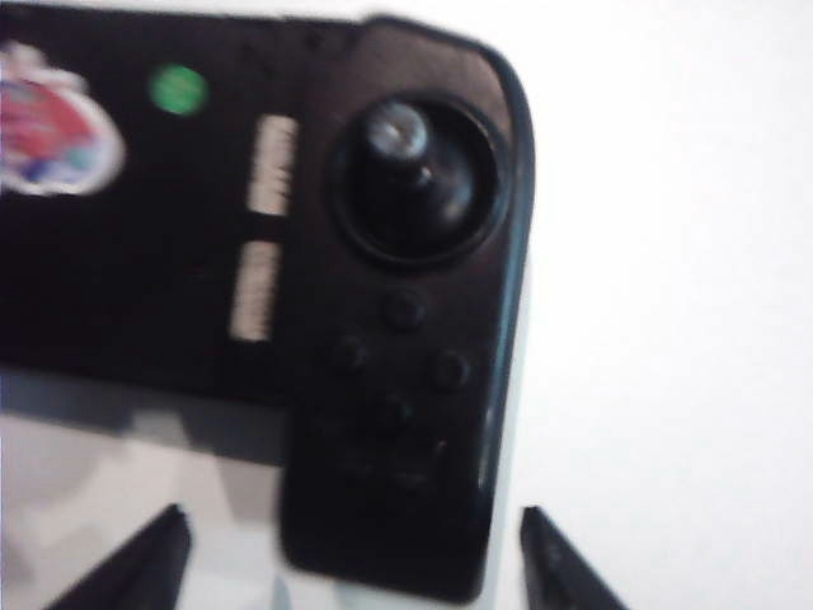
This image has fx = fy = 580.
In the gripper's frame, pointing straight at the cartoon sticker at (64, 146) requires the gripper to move up.
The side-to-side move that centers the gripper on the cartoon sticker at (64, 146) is 2.6 inches to the left.
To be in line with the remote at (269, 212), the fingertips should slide 0.8 inches to the left.
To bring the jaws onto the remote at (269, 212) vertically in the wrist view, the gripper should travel 1.4 inches up.
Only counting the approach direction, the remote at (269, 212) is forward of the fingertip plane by 1.8 inches.
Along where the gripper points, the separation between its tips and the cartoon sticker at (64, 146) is 2.3 inches.
